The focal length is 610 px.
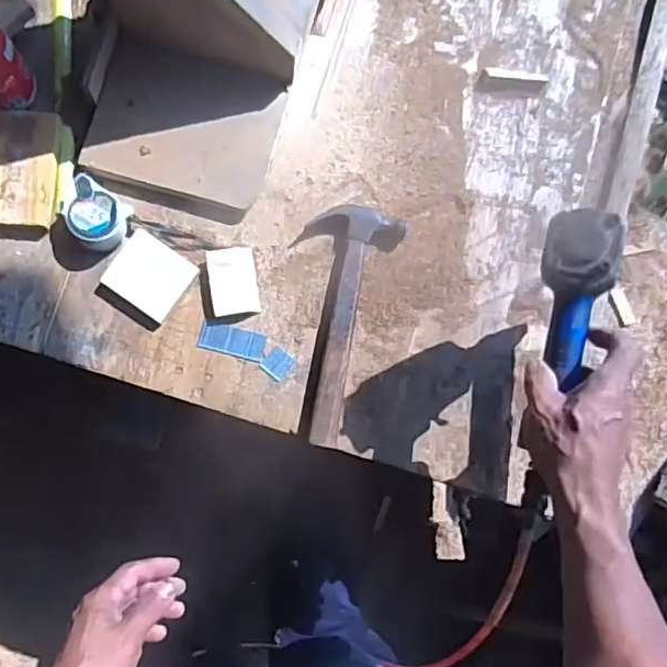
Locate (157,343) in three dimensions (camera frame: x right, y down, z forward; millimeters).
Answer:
(-189, 11, 640)

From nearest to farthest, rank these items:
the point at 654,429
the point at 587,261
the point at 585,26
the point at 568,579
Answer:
the point at 568,579, the point at 587,261, the point at 585,26, the point at 654,429

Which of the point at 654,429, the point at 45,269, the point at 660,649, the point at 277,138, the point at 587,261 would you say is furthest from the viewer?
the point at 654,429

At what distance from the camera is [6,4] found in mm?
646

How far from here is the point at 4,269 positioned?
24.17 inches

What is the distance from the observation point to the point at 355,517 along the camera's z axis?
1.204 metres

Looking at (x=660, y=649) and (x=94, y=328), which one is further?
(x=94, y=328)

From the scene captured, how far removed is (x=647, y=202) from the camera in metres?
0.987

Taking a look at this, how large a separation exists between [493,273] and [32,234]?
1.630 feet

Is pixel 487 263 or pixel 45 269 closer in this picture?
pixel 45 269

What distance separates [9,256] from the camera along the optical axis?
0.616 metres

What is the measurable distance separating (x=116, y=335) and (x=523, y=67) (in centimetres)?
55.4

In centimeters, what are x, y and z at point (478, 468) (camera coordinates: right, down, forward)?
(15.1, 14.3, 65.5)

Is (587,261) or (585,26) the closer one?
(587,261)

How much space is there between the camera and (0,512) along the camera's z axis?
112.5 centimetres

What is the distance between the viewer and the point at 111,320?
63.7 centimetres

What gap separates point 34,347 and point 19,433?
629 mm

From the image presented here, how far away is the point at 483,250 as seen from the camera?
0.698 meters

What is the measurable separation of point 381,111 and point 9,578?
1090 mm

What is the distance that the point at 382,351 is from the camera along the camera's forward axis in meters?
0.663

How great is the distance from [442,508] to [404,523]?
0.252m

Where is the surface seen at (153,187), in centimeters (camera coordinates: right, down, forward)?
(-19.6, -15.8, 65.6)

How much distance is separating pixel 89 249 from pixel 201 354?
162 mm
